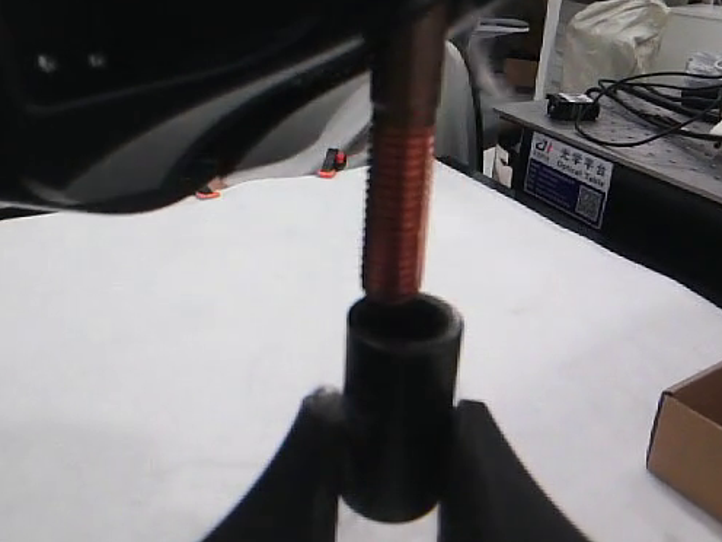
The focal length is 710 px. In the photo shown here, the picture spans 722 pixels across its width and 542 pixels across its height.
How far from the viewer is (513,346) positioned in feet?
1.509

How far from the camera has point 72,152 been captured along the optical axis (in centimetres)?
10.8

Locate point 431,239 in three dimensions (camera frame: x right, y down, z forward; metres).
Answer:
(0.060, -0.027, 0.603)

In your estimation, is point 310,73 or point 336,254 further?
point 336,254

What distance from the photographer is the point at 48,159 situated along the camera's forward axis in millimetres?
110

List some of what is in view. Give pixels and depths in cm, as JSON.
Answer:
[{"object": "black sleeve", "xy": [398, 411], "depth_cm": 10.5}, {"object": "box", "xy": [718, 462], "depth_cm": 32.2}]

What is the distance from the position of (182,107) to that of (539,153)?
663 millimetres

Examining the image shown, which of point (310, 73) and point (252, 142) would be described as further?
point (252, 142)

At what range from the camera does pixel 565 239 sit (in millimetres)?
604

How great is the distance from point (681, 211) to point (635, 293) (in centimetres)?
10.6

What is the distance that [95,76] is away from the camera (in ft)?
0.351

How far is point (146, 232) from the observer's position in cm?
60.9

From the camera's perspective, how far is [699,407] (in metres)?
0.359

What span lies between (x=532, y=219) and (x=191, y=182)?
54.3 centimetres

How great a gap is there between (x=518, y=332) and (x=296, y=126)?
368mm

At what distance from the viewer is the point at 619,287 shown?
52.8 cm

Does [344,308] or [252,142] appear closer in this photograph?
[252,142]

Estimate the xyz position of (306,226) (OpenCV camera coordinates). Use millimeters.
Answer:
(-48, -39, 625)
